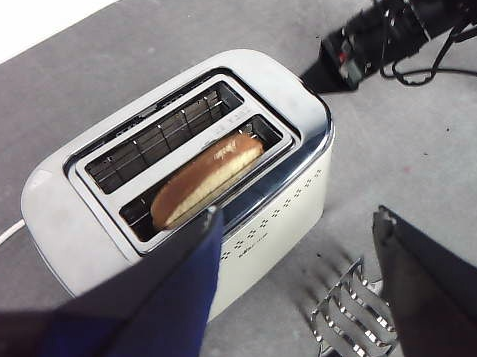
Operator: is the gripper right of the toaster at x=63, y=210
A: Yes
B: No
Robot: A
Operator: How far past the fingertips, in the pointing direction, is the toaster at x=63, y=210?
A: 19.3 cm
B: 38.0 cm
Robot: A
